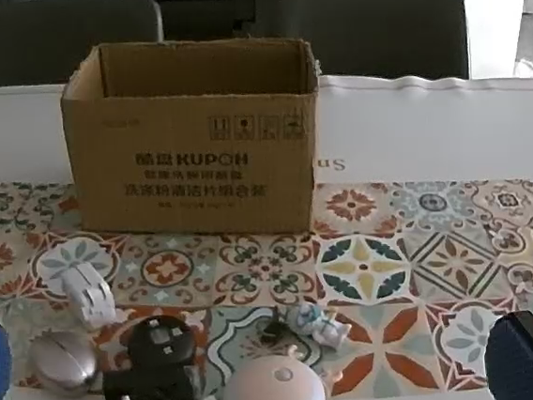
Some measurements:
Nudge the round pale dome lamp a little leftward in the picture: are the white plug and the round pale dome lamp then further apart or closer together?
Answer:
closer together
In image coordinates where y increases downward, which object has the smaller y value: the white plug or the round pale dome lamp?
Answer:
the white plug
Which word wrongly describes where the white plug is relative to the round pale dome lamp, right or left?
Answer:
right
